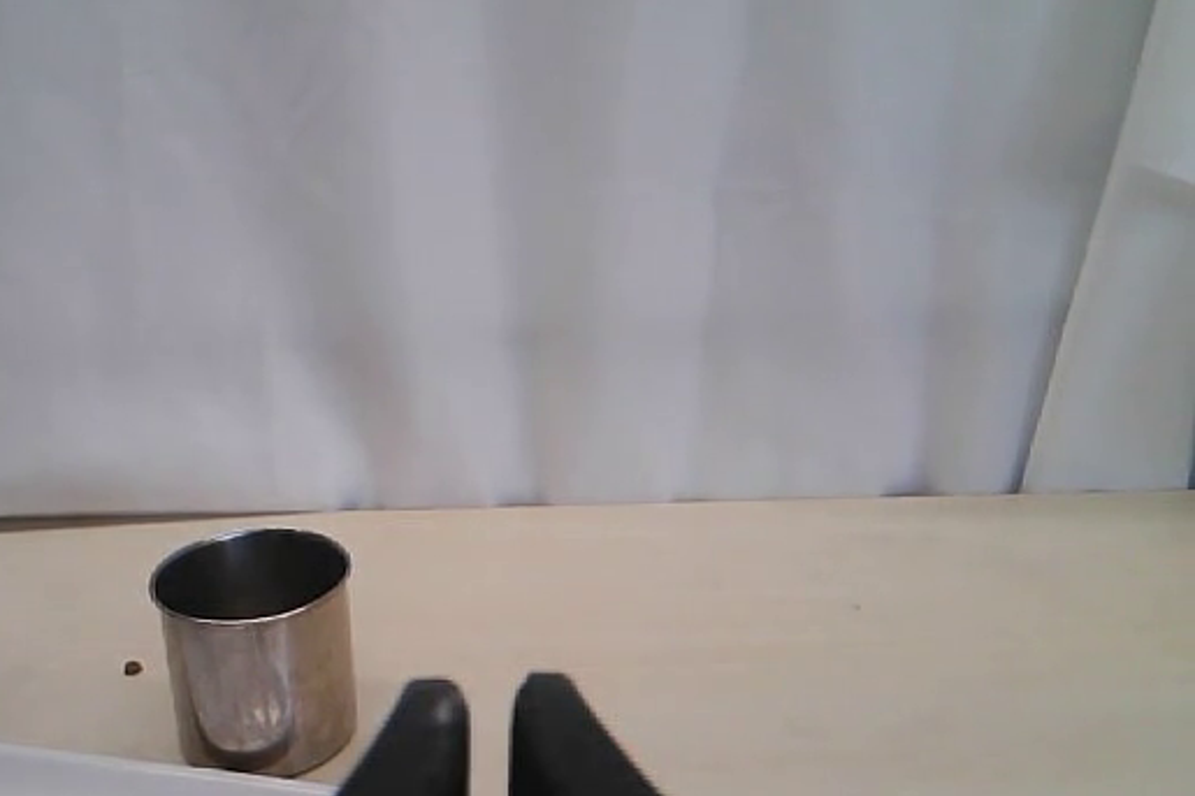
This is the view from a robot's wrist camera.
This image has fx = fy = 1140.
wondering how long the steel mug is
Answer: 0.109 meters
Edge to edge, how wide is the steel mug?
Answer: 0.076 meters
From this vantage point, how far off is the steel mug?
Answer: 0.450 meters
